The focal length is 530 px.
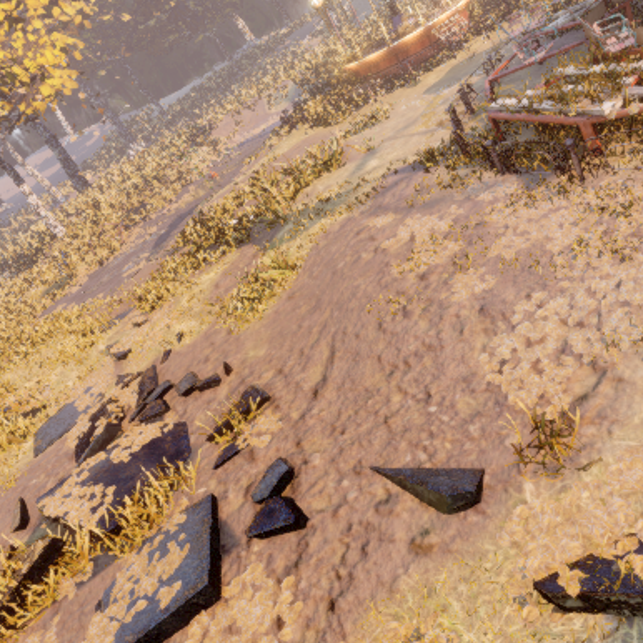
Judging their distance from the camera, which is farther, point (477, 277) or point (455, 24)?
point (455, 24)

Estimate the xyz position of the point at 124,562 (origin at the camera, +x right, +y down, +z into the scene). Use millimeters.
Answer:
(-2478, 3086, 7588)

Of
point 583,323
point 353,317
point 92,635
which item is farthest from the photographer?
point 353,317

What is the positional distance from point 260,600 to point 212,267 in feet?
36.2

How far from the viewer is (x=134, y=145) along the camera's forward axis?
71.6 m

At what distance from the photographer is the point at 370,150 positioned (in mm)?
16806

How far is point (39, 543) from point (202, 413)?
2.74 meters

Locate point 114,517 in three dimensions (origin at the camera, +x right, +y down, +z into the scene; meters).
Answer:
(-2.85, 2.73, 8.27)

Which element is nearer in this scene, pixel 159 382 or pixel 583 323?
pixel 583 323

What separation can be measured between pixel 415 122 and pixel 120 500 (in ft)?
46.0

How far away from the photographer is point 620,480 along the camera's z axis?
14.3ft

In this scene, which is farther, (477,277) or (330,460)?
(477,277)

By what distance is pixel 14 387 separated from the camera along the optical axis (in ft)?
51.1

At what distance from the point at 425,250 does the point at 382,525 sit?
16.2 feet

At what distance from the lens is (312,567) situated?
5692 mm

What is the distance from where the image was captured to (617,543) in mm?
3967

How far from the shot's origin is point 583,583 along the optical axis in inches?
150

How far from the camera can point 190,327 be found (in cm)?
1323

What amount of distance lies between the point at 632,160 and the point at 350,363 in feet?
17.7

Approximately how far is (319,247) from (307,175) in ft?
22.9

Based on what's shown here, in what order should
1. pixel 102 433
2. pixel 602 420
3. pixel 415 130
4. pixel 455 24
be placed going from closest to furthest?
pixel 602 420, pixel 102 433, pixel 415 130, pixel 455 24

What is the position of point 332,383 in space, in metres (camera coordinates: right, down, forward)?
(0.21, 0.91, 8.08)

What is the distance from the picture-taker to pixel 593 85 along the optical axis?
28.5 ft
